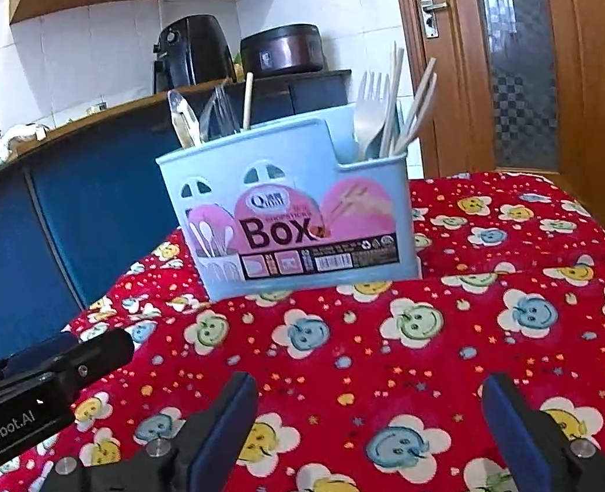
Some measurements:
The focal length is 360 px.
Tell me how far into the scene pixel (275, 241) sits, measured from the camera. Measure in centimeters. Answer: approx. 26.4 centimeters
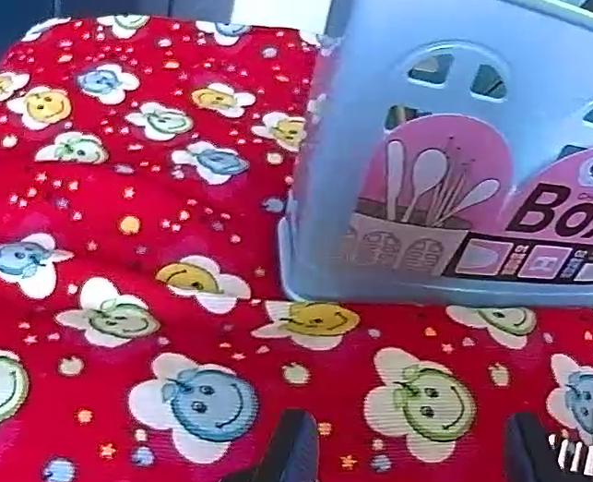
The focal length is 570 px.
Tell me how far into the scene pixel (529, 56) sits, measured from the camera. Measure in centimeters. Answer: approx. 15.3 centimeters
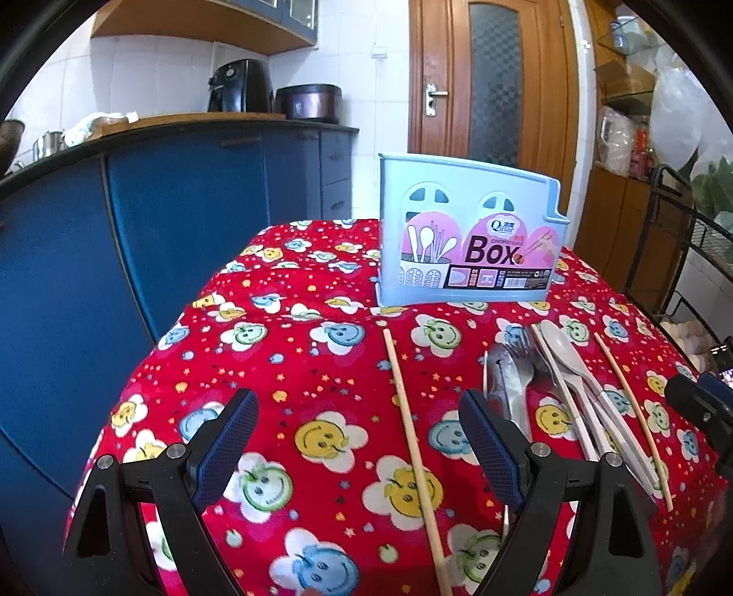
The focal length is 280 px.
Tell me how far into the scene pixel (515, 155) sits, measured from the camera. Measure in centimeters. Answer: approx. 107.2 centimeters
